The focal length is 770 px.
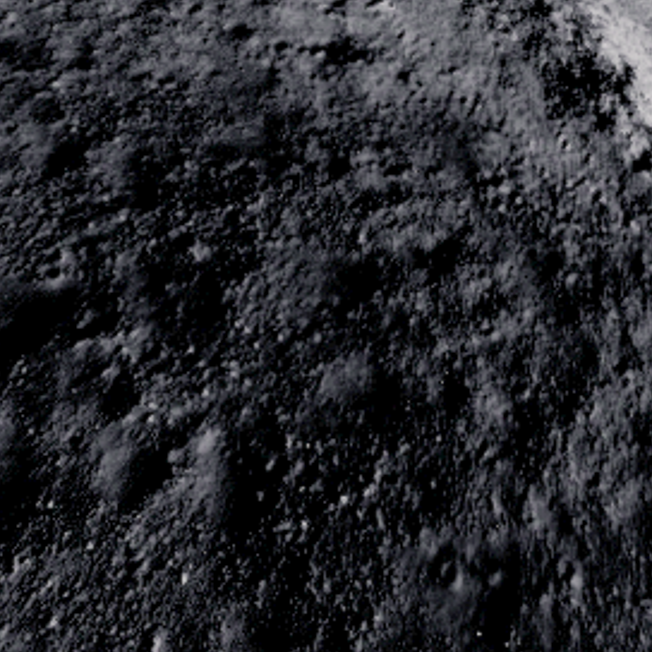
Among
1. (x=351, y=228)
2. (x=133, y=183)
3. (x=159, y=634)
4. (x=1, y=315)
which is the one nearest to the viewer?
(x=159, y=634)

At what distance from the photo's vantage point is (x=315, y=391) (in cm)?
966

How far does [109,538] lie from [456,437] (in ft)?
14.1

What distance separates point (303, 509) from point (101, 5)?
8139mm

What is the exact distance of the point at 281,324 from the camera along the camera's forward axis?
9.98 metres

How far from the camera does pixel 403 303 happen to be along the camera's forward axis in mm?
11099

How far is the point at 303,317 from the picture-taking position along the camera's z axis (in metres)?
10.2

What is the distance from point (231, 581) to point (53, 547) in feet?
5.30

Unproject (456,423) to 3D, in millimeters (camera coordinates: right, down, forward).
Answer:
(1739, 1172, 10314)

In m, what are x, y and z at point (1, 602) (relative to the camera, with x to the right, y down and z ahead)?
(-2.55, 2.10, 7.31)

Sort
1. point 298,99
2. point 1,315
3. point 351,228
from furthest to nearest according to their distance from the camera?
point 298,99 → point 351,228 → point 1,315

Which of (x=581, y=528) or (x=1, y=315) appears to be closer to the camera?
(x=1, y=315)

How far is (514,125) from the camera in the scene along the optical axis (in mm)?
15824

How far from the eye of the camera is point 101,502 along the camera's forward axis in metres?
8.03

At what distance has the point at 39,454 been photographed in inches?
316

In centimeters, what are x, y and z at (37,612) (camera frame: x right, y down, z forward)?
(-229, 221, 738)

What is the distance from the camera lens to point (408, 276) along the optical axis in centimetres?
1145

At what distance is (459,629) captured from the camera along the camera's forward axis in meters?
8.78

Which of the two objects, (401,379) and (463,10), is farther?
(463,10)

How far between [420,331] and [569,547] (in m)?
3.25

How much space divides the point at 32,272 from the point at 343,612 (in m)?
4.81

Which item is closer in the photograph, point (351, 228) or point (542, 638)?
point (542, 638)

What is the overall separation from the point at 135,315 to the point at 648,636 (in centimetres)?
709
